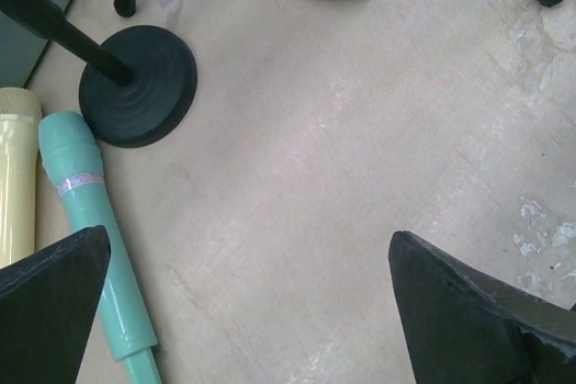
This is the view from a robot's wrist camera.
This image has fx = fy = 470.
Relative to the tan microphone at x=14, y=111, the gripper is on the right.
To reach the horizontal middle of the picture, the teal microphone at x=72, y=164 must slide right.
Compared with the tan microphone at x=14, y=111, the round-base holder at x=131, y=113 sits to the right in the photo.
